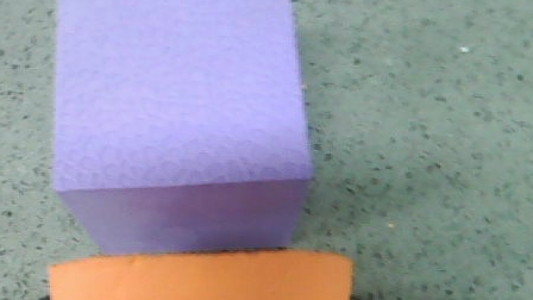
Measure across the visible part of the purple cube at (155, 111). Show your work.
Physical size ≈ 5.9 cm
Edges: (55, 117), (302, 104)
Size in the image = √((302 - 55)² + (117 - 104)²) = 247 px
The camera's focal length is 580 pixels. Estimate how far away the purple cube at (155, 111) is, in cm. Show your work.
Depth = focal length · physical size / size in the image = 580 · 5.9 / 247 = 13.9 cm
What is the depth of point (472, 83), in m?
0.205
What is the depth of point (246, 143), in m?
0.136
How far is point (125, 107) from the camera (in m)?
0.141
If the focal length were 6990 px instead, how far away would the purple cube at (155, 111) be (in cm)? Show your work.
Depth = focal length · physical size / size in the image = 6990 · 5.9 / 247 = 167.0 cm
